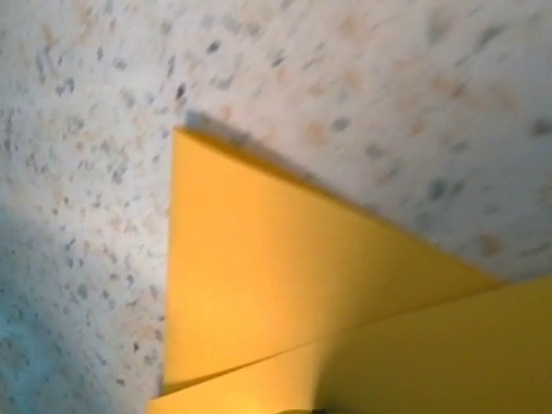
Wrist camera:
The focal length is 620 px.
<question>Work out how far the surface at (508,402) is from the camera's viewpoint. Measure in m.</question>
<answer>0.068 m</answer>
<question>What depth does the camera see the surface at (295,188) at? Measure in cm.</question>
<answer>8.2 cm</answer>
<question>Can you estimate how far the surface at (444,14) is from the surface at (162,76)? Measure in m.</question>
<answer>0.048 m</answer>
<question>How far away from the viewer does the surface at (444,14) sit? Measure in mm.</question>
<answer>63 mm</answer>
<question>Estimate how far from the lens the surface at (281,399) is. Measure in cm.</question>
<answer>9.7 cm</answer>
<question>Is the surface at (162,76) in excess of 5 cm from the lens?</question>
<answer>Yes</answer>
